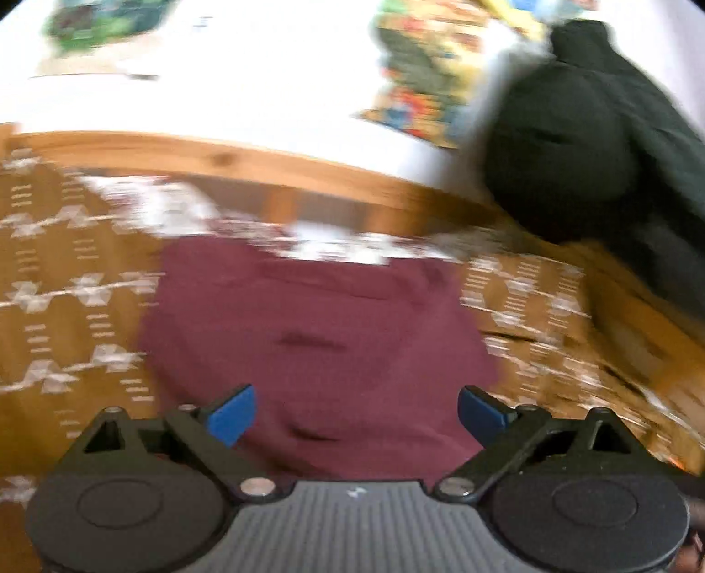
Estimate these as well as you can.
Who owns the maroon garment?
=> The photo doesn't show who owns it.
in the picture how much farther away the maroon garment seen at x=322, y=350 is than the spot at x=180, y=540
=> About 31 cm
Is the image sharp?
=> No, the background is rather blurry.
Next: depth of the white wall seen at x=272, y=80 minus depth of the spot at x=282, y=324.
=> About 13 cm
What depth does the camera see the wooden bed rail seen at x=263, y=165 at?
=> About 48 cm
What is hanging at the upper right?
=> It's a dark, black or very dark green bundle that looks like fabric or a bag.
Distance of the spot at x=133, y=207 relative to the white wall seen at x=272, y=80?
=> About 31 cm
